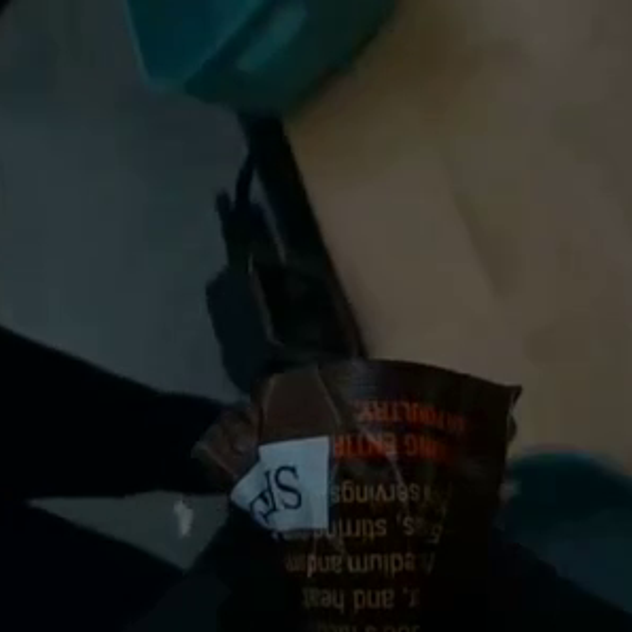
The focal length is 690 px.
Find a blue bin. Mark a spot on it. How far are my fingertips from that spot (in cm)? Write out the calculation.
Where the fingertips would meet: at (355, 503), depth ≈ 10.9 cm
Blue bin: at (244, 54), depth ≈ 26.4 cm
Forward = object depth - fingertip depth = 26.4 - 10.9 = 15.5 cm
Right of the fingertips ≈ -2.7 cm
Down from the fingertips ≈ -14.5 cm
Total distance = sqrt(forward^2 + right^2 + down^2) = sqrt(15.5^2 + (-2.7)^2 + (-14.5)^2) = 21.4 cm
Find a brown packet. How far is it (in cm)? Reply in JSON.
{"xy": [357, 457], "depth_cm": 8.3}
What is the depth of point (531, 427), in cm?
21.9
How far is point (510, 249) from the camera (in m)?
0.231
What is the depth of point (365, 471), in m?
0.082
